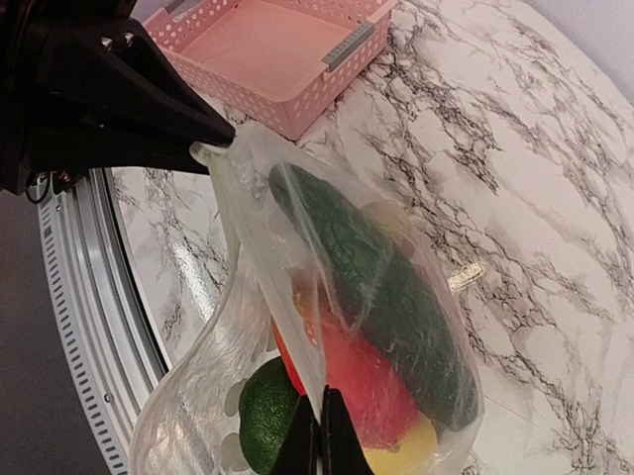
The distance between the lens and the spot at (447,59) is thirty-eight centimetres.
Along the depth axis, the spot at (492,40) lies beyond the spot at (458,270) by eight centimetres.
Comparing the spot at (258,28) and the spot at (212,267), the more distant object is the spot at (258,28).
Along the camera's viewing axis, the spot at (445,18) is forty centimetres out.
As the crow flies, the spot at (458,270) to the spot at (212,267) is twenty-four centimetres.
